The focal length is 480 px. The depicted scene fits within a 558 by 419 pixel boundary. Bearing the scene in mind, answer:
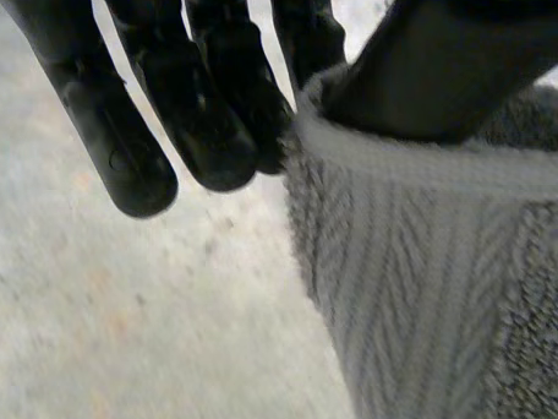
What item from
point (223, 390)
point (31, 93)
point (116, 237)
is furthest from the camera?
point (31, 93)

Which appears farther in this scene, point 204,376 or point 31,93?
point 31,93

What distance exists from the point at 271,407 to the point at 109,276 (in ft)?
0.832

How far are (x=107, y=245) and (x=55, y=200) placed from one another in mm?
115

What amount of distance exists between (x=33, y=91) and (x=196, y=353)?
53.9 cm

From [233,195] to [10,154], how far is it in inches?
13.81

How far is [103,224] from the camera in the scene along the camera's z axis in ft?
2.084

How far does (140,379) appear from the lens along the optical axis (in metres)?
0.518

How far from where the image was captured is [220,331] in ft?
1.777

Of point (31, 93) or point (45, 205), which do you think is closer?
point (45, 205)

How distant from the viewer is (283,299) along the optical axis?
1.833 feet

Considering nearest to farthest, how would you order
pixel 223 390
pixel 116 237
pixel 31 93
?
pixel 223 390
pixel 116 237
pixel 31 93

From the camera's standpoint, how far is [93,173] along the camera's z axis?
686 mm

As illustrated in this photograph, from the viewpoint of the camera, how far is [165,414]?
0.496 m

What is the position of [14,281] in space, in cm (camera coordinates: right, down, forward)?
(-32.9, 8.9, 59.6)

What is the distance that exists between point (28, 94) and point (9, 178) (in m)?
0.172

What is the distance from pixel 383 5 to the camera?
854 millimetres

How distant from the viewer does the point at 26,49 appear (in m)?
0.853

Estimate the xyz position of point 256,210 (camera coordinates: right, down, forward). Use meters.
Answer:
(-0.029, 0.001, 0.630)

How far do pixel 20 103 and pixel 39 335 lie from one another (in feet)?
1.350

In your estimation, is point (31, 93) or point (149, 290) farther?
point (31, 93)

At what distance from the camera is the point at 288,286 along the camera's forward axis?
22.33 inches

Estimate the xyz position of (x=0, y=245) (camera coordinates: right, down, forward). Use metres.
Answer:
(-0.364, 0.047, 0.628)
